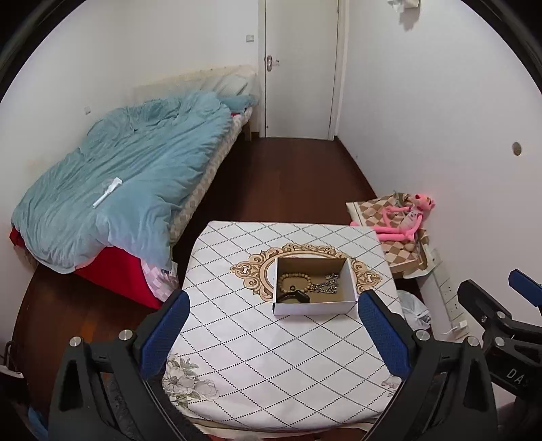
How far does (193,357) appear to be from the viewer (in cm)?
36.4

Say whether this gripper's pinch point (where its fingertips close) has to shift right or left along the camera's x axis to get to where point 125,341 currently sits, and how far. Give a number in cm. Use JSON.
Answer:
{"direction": "left", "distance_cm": 5.9}

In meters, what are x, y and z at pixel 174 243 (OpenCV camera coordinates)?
(-0.339, 0.044, 0.664)

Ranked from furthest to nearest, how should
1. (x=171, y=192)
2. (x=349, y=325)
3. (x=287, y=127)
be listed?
(x=287, y=127), (x=171, y=192), (x=349, y=325)

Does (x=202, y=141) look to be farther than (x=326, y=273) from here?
Yes

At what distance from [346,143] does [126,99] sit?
9.258 feet

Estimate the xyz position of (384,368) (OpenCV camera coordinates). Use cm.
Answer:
(25.0, 30.9, 33.6)

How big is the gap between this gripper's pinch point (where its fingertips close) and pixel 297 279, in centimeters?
39.9

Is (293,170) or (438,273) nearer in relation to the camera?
(438,273)

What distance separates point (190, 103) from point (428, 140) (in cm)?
181.5

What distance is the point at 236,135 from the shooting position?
4.592 feet

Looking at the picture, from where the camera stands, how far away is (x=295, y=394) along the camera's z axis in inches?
12.43

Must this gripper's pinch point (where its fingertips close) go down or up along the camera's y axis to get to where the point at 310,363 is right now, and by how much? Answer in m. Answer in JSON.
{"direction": "down", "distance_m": 0.244}

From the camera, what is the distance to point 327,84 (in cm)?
187.3

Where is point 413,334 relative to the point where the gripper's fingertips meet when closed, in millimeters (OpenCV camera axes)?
(60, 9, -66)

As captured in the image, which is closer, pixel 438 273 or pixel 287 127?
pixel 438 273

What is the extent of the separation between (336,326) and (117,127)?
210.4 centimetres

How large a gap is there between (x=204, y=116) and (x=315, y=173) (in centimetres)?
105.9

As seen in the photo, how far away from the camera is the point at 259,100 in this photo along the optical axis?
205.8cm

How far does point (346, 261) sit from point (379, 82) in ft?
4.75

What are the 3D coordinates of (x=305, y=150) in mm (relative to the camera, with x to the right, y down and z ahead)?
(366, -884, 2157)

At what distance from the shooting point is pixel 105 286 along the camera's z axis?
682 mm

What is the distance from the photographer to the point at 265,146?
7.187 ft

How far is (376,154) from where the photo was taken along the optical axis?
1.36m

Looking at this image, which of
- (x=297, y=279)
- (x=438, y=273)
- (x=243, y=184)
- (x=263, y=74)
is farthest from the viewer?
(x=263, y=74)

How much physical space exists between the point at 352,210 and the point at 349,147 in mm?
1210

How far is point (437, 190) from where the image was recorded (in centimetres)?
73.4
